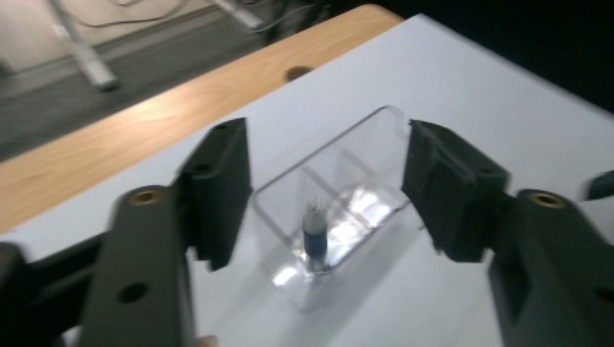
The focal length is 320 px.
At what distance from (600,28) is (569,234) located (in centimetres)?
91.2

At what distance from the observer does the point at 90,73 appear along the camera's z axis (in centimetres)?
122.5

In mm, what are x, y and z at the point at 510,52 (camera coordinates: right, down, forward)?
(524, -312, 803)

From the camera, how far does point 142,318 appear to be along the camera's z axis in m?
0.05

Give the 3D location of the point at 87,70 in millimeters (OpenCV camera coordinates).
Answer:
(-869, -411, 1234)

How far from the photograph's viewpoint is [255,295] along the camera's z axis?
0.794ft

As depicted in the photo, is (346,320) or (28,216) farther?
(28,216)

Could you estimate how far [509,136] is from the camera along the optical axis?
0.37 metres

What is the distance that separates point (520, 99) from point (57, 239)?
538 millimetres

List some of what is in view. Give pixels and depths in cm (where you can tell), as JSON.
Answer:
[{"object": "clear box", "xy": [333, 217]}, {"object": "blue pen", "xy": [314, 242], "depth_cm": 20.4}]

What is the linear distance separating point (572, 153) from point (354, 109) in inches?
10.31

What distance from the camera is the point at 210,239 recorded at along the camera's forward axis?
0.279 ft

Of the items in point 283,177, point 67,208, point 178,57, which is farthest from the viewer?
point 178,57

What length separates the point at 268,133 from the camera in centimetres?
33.9

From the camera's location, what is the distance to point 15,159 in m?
0.31

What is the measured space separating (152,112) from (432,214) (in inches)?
14.22

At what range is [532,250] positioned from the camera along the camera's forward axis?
64mm

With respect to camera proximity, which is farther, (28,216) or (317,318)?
(28,216)
